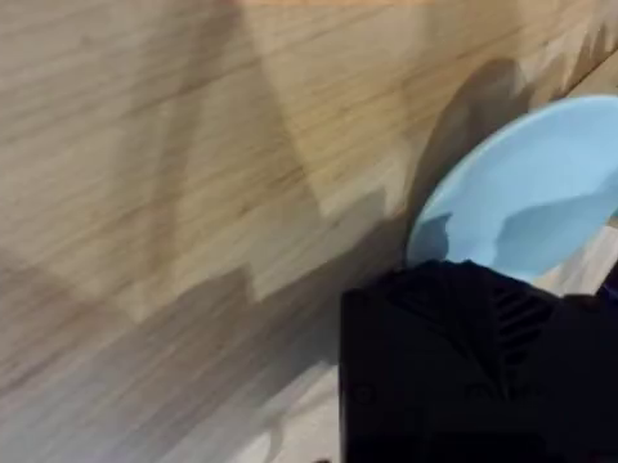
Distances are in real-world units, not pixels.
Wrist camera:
| pixel (146,376) to pixel (422,414) straight line | 7 cm |
| pixel (442,203) vs pixel (168,221) farther | pixel (442,203) |
| depth of pixel (419,254) | 19 cm |
| nearest to cam (pixel (422,414)|pixel (446,211)) | pixel (422,414) |
| Euclidean distance pixel (168,221) to pixel (419,254) | 11 cm |
| pixel (133,111) observed depth | 9 cm |
| estimated depth of pixel (146,376) | 12 cm |
